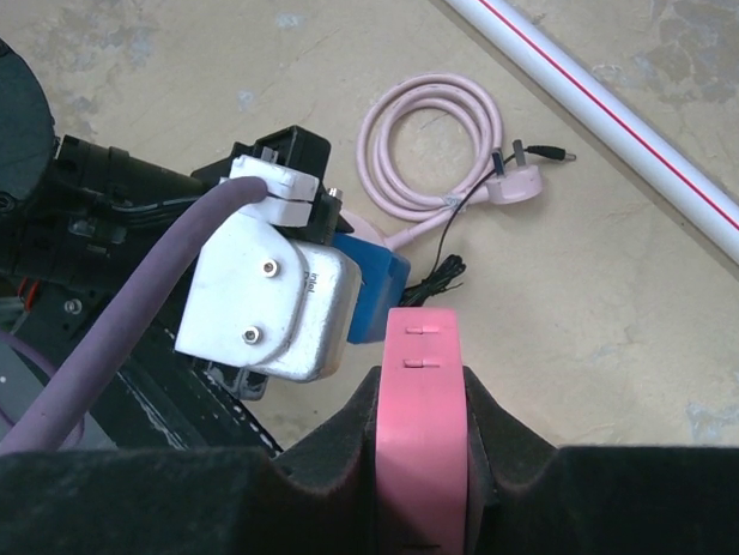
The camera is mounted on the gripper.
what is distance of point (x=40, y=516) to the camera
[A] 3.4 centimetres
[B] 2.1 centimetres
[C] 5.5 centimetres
A
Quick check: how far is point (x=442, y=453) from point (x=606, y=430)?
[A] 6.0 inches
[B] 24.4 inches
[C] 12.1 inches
C
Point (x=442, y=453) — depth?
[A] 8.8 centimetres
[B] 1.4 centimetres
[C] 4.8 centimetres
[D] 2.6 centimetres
A
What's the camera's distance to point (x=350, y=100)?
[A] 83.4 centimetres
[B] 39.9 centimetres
B
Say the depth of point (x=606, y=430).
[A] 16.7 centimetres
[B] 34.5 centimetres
B
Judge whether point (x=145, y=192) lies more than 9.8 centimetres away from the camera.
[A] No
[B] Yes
B
